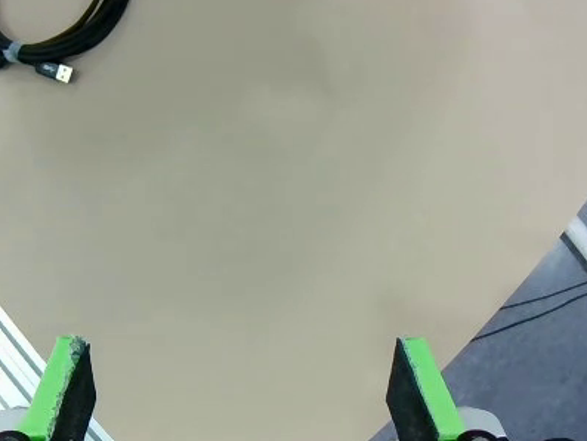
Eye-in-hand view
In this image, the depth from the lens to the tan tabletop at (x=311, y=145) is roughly 395 mm.
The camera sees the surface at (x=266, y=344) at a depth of 380 mm.
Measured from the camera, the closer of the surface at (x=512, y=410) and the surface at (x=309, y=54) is the surface at (x=309, y=54).
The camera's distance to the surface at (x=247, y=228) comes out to 387 mm.
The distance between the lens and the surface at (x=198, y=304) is 380 mm.
